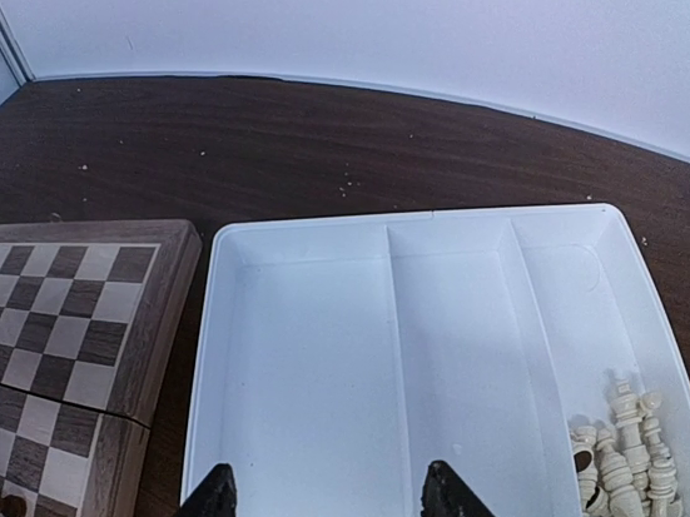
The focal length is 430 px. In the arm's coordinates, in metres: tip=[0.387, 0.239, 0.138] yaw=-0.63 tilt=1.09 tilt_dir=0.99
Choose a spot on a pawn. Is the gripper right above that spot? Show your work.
Pawn: pixel (614, 470)
Where the gripper would land: (357, 514)
Offset right in the image ≈ 0.137 m
Offset up in the image ≈ 0.001 m
Image right, in the arm's axes = (cos(yaw), sin(yaw)) = (cos(-0.63), sin(-0.63)) = (0.808, -0.589)
Image up, in the arm's axes = (-sin(yaw), cos(yaw)) = (0.589, 0.808)
Move = offset right * image right + offset up * image up = 0.137 * (0.808, -0.589) + 0.001 * (0.589, 0.808) = (0.111, -0.080) m
Target = tip + move = (0.387, 0.239) + (0.111, -0.080) = (0.498, 0.159) m
Distance to move = sqrt(0.111^2 + (-0.080)^2) = 0.137 m
Lined up (within 0.02 m)? 0.137 >= 0.02, so no
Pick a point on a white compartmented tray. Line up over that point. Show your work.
White compartmented tray: pixel (375, 347)
Where the gripper would land: (357, 514)
Offset right in the image ≈ 0.015 m
Offset up in the image ≈ 0.095 m
Image right, in the arm's axes = (cos(yaw), sin(yaw)) = (cos(-0.63), sin(-0.63)) = (0.808, -0.589)
Image up, in the arm's axes = (-sin(yaw), cos(yaw)) = (0.589, 0.808)
Move = offset right * image right + offset up * image up = 0.015 * (0.808, -0.589) + 0.095 * (0.589, 0.808) = (0.068, 0.068) m
Target = tip + move = (0.387, 0.239) + (0.068, 0.068) = (0.455, 0.307) m
Distance to move = sqrt(0.068^2 + 0.068^2) = 0.096 m
Lined up before moving (within 0.02 m)? 0.096 >= 0.02, so no
